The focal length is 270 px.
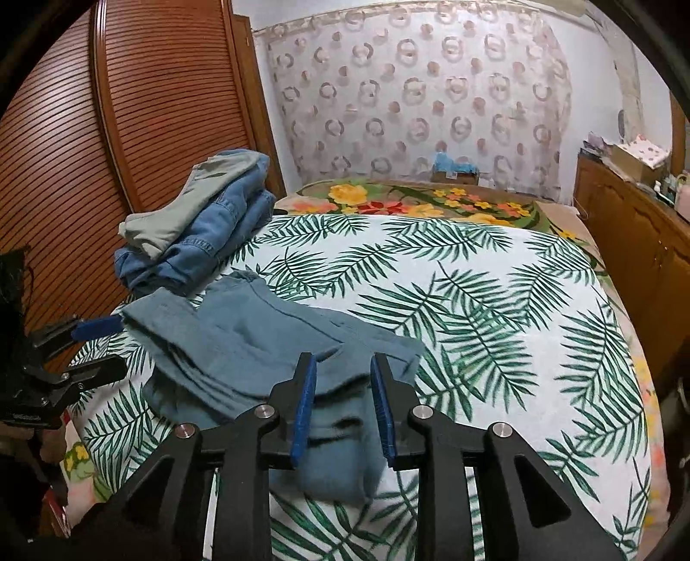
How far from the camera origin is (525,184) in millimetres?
1427

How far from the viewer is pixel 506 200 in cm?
101.2

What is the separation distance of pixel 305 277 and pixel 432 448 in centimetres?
25.1

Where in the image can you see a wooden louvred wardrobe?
(108, 129)

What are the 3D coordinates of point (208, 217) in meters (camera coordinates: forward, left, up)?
(0.301, 0.164, 0.102)

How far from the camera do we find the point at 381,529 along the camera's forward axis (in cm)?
10.7

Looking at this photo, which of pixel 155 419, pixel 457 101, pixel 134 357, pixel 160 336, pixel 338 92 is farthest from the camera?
pixel 338 92

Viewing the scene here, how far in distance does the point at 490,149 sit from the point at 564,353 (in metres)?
1.833

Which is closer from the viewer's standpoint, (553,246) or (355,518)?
(355,518)

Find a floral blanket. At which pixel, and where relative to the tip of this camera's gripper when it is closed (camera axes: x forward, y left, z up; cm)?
(431, 199), offset (94.0, -39.3, 46.4)

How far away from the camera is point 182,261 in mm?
273

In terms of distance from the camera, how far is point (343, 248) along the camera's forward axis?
0.334 meters

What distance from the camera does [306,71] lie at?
4.819 ft

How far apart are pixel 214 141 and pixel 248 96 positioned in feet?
1.045

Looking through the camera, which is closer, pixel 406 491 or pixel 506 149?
pixel 406 491

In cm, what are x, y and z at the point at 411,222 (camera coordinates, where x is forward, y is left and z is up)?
(36.7, -10.2, 10.9)

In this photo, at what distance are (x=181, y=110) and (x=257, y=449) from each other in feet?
3.562

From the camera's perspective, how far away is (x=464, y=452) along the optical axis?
64 mm

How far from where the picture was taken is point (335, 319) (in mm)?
227
